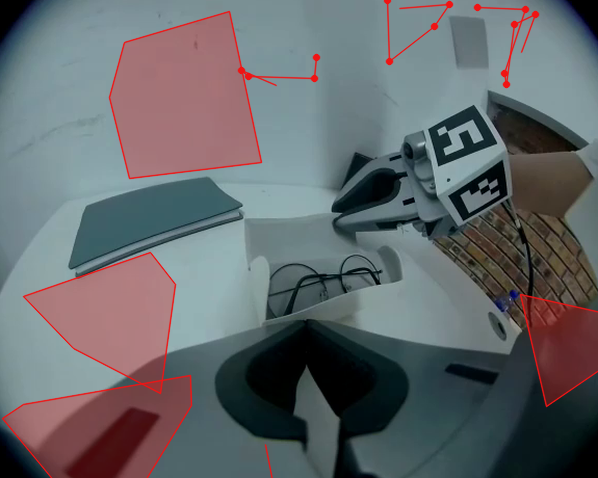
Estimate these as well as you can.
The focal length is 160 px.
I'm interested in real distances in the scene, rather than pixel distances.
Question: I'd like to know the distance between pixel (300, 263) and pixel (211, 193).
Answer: 7.1 in.

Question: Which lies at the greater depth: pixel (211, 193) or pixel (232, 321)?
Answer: Pixel (211, 193).

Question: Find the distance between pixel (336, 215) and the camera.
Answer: 8.1 in.

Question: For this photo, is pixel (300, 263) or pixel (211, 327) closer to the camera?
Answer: Pixel (211, 327).

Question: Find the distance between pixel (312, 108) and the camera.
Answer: 11.5 in.

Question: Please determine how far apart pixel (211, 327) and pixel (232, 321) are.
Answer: 0.7 in.

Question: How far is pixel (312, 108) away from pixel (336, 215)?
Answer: 10.8 in.

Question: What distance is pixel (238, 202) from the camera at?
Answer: 8.7 in.

